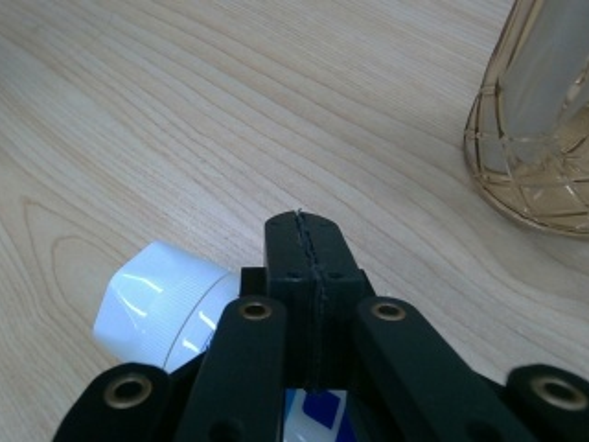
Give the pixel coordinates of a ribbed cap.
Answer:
[159,308]

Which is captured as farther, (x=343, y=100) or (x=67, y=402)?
(x=343, y=100)

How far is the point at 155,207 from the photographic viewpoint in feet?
0.528

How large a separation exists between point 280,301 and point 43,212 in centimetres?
13.6

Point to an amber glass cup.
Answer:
(565,139)

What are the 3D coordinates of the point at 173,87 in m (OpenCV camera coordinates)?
(-0.061, -0.067, 0.197)

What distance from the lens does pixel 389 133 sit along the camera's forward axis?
17.3cm

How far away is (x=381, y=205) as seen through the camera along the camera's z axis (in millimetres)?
155

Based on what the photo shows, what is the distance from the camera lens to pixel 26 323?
13.9 centimetres

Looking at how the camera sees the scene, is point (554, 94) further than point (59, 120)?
No

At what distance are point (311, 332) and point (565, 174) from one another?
0.095 m

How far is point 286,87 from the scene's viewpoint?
0.191 meters

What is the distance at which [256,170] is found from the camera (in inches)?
6.58

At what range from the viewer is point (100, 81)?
0.203 metres

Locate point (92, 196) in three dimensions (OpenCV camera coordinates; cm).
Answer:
(-8.7, -1.1, 16.6)

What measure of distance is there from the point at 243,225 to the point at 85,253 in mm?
64

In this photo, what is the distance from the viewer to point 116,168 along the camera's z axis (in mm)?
173

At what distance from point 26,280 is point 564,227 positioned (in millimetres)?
195

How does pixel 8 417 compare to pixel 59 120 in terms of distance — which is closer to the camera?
pixel 8 417
